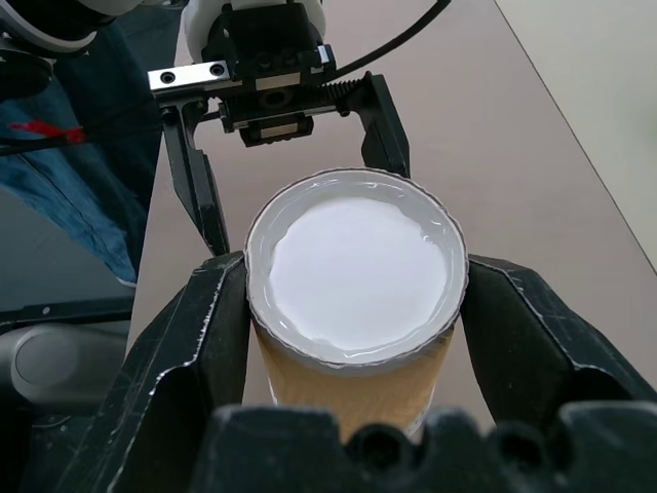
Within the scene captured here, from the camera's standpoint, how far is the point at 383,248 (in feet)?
0.325

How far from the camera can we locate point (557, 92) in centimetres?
42.3

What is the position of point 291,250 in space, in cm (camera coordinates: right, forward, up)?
(-0.8, 10.0, -0.1)

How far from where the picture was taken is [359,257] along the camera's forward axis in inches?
3.88

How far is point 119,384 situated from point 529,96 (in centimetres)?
47.5

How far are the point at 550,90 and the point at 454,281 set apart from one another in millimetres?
432

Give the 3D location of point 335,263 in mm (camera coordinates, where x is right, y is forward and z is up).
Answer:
(3, 98, -4)

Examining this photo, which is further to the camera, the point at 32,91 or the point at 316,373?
the point at 32,91

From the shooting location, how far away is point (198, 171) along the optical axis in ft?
0.525

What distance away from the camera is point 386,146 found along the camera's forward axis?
173 mm

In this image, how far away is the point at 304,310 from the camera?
92mm

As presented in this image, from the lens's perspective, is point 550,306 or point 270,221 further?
point 270,221

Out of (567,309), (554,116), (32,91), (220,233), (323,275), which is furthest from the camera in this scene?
(554,116)

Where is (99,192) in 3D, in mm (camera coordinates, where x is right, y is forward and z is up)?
(-459, 826, 111)

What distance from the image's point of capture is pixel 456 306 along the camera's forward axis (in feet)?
0.285

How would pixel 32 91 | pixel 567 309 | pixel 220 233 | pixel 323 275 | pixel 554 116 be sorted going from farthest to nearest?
pixel 554 116 → pixel 32 91 → pixel 220 233 → pixel 323 275 → pixel 567 309

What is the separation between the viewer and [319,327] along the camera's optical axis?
89mm

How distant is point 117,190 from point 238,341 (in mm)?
882

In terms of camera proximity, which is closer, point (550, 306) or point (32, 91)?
point (550, 306)

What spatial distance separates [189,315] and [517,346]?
2.25 inches

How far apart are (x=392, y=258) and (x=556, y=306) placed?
38 mm

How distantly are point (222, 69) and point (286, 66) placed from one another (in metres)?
0.027

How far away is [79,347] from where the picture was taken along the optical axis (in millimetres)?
443
